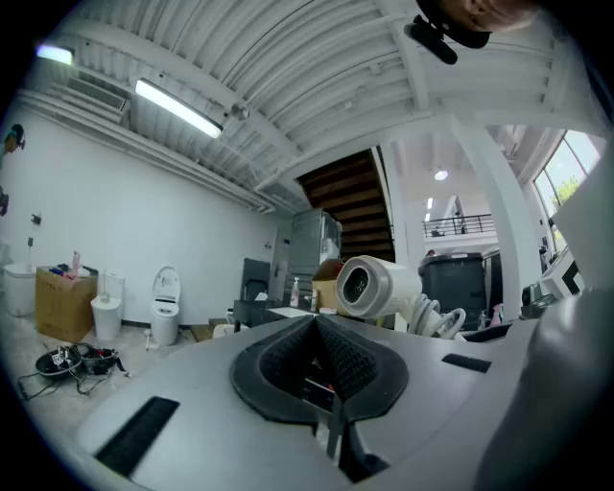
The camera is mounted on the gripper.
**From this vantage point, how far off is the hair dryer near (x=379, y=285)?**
About 0.13 m.

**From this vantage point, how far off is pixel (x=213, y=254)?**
About 2.29 m.

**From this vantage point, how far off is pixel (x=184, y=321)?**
About 1.74 m.

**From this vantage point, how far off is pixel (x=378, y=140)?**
About 1.37 m.

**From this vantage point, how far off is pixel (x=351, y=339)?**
About 0.07 m.

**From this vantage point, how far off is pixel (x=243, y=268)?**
About 2.60 m.

